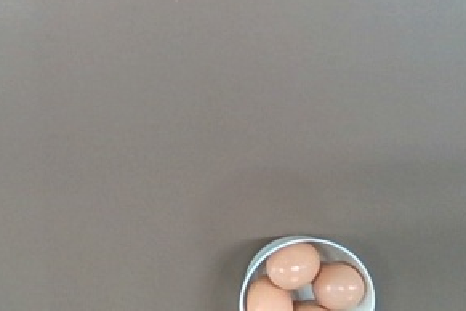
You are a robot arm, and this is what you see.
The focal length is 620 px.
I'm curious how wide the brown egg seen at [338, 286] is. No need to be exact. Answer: Somewhere near 43 mm.
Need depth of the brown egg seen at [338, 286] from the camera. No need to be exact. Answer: Depth: 532 mm.
